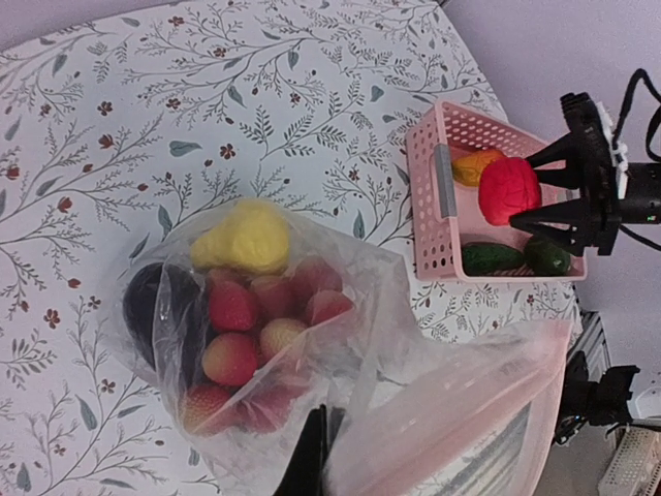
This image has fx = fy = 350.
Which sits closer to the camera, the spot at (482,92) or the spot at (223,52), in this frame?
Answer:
The spot at (223,52).
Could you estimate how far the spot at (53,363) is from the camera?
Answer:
235 mm.
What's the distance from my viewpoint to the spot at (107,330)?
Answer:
264 mm.
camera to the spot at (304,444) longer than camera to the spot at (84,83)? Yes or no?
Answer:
No.
